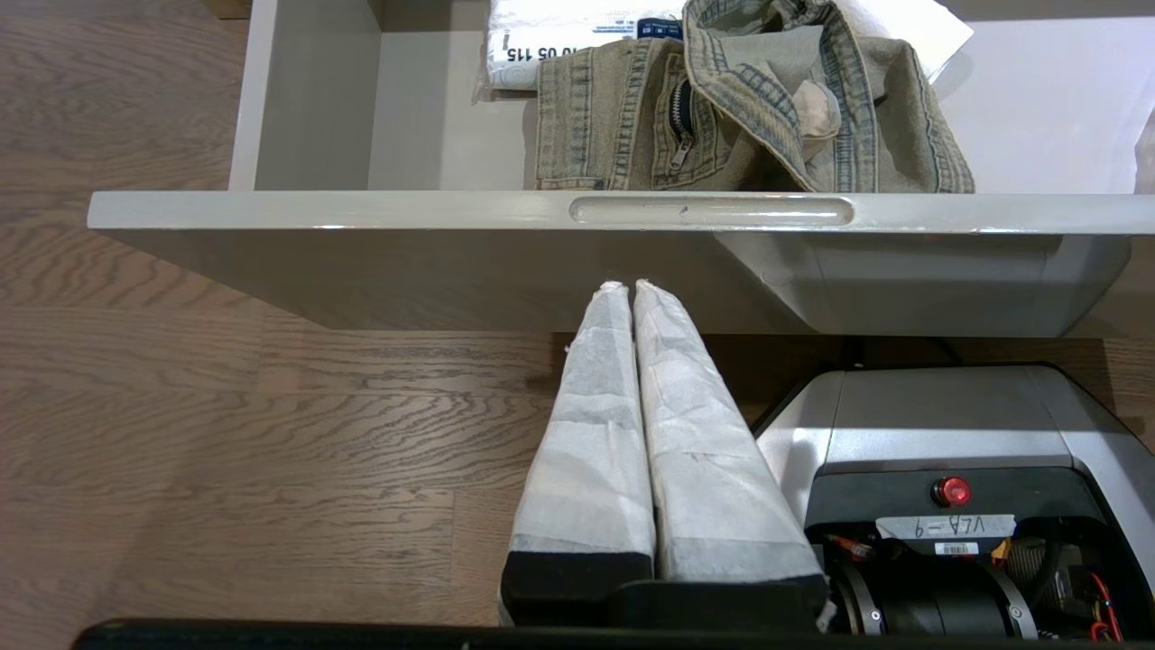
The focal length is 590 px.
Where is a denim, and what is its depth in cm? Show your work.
Position in the image: (816, 118)
Opposite edges: (539, 96), (935, 96)
Span in pixels = 935 − 539 = 396 px
Real span ≈ 27.2 cm
Distance from the camera = focal length × real span ÷ span in pixels = 590 × 27.2 ÷ 396 = 40.5 cm
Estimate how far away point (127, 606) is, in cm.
78.3
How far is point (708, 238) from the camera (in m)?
0.25
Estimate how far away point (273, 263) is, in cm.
29.5
